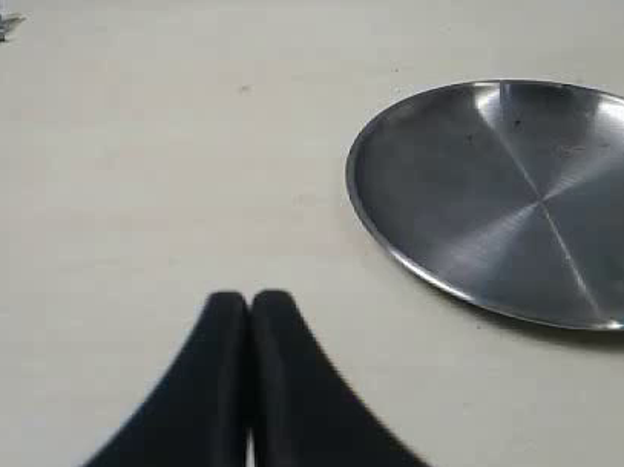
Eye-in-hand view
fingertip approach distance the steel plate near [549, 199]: 26 centimetres
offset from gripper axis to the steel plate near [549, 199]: right 16 centimetres, down 9 centimetres
